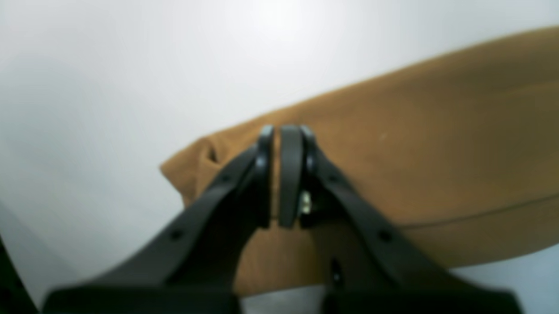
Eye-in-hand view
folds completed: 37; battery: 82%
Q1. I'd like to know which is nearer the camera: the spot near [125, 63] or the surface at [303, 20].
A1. surface at [303, 20]

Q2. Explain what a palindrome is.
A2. A palindrome is a word or phrase that reads the same forwards and backwards, such as "level".

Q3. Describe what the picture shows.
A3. A blurry close-up shows dark gripper fingers over a piece of brown fabric lying on a pale surface.

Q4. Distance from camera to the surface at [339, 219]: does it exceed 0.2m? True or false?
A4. False.

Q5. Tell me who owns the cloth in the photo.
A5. I can't tell who owns it from a photo.

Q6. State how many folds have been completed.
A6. 37 folds

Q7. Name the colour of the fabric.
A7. Brown, with a mustard tone.

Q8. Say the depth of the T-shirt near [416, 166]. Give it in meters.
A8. 0.156

